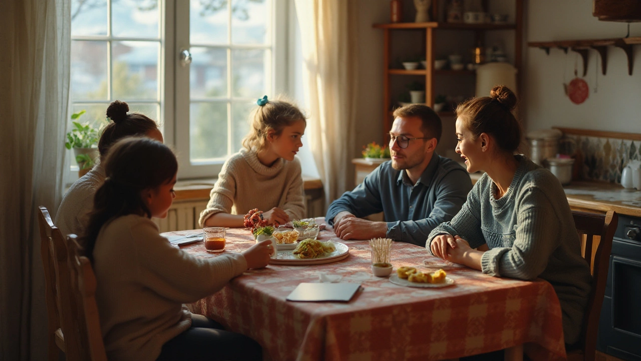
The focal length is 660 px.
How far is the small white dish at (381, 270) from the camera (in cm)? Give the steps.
Endpoints: (371, 270), (392, 270)
Physical size ≈ 6.2 cm
Apparent size = 392 - 371 = 21 px
Depth = focal length * physical size / apparent size = 660 * 6.2 / 21 = 194.9 cm
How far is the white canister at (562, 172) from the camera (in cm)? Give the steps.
Endpoints: (547, 160), (574, 160)
Physical size ≈ 15.6 cm
Apparent size = 574 - 547 = 27 px
Depth = focal length * physical size / apparent size = 660 * 15.6 / 27 = 381.3 cm
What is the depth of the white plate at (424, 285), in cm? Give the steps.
Endpoints: (388, 279), (454, 284)
Physical size ≈ 18.5 cm
Apparent size = sqrt((454 - 388)^2 + (284 - 279)^2) = 66 px
Depth = focal length * physical size / apparent size = 660 * 18.5 / 66 = 185.0 cm
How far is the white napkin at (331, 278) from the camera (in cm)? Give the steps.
Endpoints: (318, 277), (342, 277)
Physical size ≈ 6.9 cm
Apparent size = 342 - 318 = 24 px
Depth = focal length * physical size / apparent size = 660 * 6.9 / 24 = 189.8 cm
